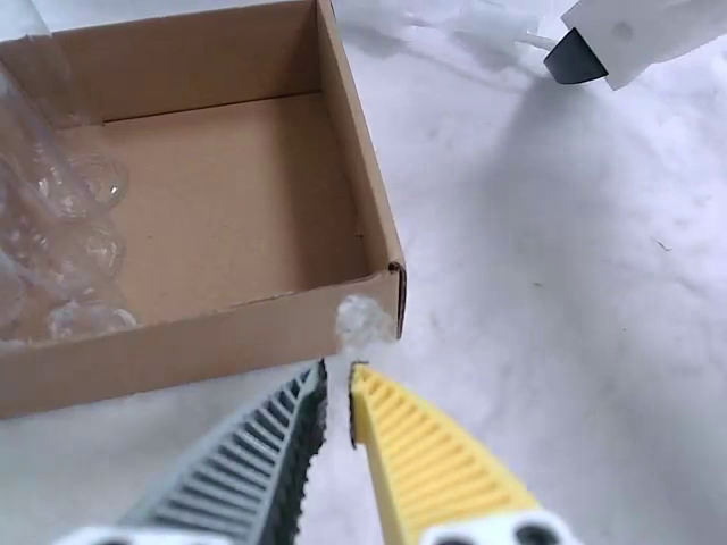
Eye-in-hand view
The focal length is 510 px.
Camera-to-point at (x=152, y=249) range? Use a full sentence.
The range from the camera to the point at (x=152, y=249) is 9.5 inches.
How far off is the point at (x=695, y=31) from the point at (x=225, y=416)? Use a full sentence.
The real-world distance between the point at (x=225, y=416) and the point at (x=695, y=31) is approximately 9.5 inches.
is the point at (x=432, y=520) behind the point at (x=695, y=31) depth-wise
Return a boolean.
False
